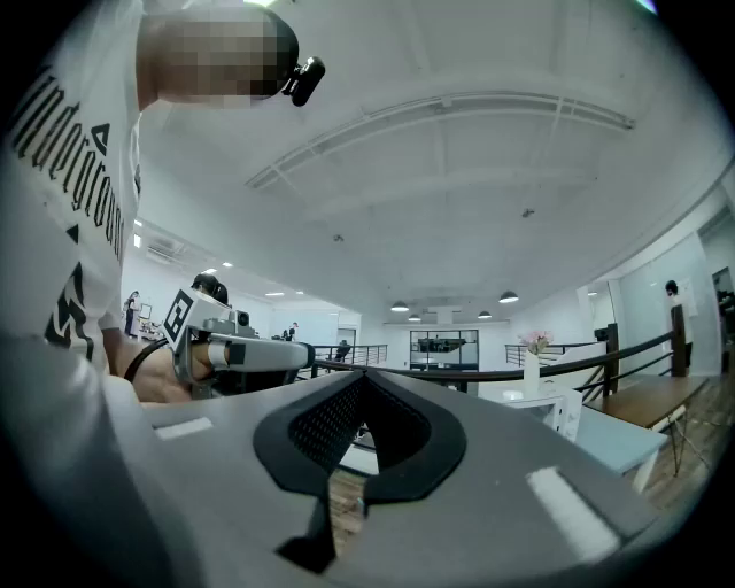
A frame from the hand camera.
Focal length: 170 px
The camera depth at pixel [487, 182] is 2.10 meters.
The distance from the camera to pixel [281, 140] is 1.63 meters.
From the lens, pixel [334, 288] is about 4.52 meters away.
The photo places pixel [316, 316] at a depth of 6.04 meters.
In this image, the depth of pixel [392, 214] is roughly 3.23 meters.
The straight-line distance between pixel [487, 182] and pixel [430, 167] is 0.93 meters.
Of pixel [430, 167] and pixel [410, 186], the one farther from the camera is pixel [410, 186].
